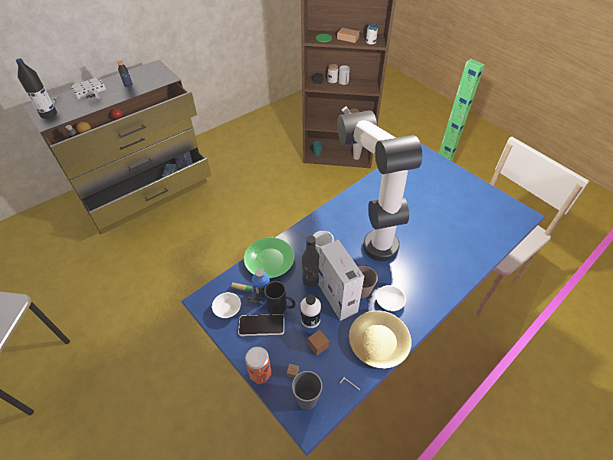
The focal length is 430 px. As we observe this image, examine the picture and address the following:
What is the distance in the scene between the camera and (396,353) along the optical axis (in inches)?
52.11

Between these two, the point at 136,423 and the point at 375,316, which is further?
the point at 136,423

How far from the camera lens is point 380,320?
4.571 ft

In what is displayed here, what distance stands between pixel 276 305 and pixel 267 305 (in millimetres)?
38

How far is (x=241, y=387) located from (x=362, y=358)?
3.678 feet

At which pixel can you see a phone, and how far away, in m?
(261,325), 1.386 m

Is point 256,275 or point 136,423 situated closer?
point 256,275

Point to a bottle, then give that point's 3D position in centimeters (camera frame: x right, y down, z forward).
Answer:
(260,283), at (-15.1, 17.4, 138.7)

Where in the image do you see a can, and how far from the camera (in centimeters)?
(258,365), 118.3 centimeters

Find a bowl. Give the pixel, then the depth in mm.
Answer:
[391,297], 1454 mm

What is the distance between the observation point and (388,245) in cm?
153.1

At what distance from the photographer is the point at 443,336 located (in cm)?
238.4

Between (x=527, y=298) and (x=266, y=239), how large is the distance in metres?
1.782

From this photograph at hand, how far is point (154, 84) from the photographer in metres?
2.507

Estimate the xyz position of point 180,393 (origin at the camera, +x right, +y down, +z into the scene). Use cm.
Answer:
(-64.8, 84.1, 218.7)

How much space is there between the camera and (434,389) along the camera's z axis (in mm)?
2194

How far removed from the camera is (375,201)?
141.8 cm

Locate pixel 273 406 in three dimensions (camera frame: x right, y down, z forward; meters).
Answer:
(-0.094, 0.511, 1.230)

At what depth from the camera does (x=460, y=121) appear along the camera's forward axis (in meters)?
2.690

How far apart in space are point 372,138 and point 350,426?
146.3 cm

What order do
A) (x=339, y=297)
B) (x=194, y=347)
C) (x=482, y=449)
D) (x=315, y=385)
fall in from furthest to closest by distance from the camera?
(x=194, y=347)
(x=482, y=449)
(x=339, y=297)
(x=315, y=385)
